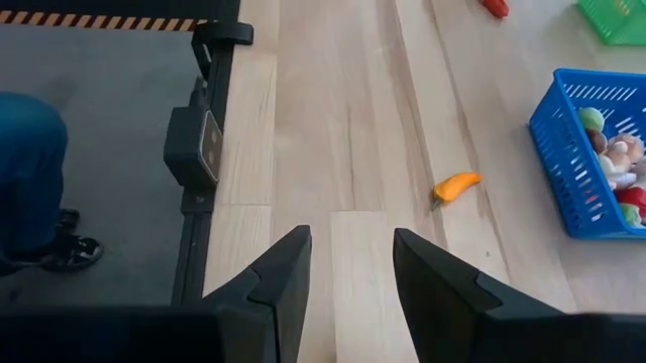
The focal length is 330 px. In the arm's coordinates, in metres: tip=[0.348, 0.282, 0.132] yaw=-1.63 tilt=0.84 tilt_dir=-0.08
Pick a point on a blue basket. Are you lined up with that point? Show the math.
Blue basket: pixel (609, 91)
Where the gripper would land if lowered straight down: (334, 301)
Error right in the picture ≈ 0.257 m
Error up in the picture ≈ 0.184 m
Picture right, in the arm's axes = (cos(yaw), sin(yaw)) = (cos(-1.63), sin(-1.63)) = (-0.059, -0.998)
Picture up, in the arm's axes = (-sin(yaw), cos(yaw)) = (0.998, -0.059)
Move = error right × picture right + error up × picture up = 0.257 × (-0.059, -0.998) + 0.184 × (0.998, -0.059) = (0.168, -0.267) m
Goal = tip + move = (0.348, 0.282) + (0.168, -0.267) = (0.516, 0.015) m
Distance to move = √(0.168² + (-0.267)²) = 0.315 m
Lined up (within 0.02 m)? 0.315 ≥ 0.02, so no
